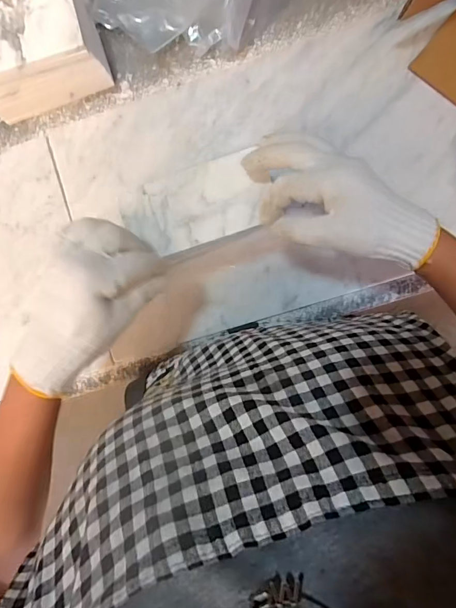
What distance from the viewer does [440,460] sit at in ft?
0.583

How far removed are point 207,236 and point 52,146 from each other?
26.8 centimetres

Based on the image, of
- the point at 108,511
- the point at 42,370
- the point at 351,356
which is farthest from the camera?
the point at 42,370

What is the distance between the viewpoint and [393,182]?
48.0cm

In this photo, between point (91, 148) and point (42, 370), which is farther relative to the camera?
point (91, 148)

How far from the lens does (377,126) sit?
0.476 metres

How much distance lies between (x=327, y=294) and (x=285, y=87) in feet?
0.850

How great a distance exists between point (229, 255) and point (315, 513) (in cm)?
34.5

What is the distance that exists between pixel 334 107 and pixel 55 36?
323mm

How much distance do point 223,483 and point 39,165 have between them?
465 mm

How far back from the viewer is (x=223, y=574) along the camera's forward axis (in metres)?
0.167

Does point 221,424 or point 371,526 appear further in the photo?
point 221,424

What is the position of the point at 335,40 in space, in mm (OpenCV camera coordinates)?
(132, -324, 476)

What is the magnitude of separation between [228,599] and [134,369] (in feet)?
1.211

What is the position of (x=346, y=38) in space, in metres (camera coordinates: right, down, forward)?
(0.145, -0.325, 0.475)

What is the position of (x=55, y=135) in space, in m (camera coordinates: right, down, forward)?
(-0.222, -0.217, 0.501)

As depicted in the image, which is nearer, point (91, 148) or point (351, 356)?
point (351, 356)

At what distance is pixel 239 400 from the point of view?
21.8cm

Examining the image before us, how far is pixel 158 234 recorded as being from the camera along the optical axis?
15.42 inches

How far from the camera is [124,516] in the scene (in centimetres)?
19.1

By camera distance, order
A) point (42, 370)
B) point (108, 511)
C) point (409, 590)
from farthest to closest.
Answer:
point (42, 370) → point (108, 511) → point (409, 590)

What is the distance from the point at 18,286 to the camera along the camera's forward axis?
0.508m

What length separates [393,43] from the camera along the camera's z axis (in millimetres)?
465
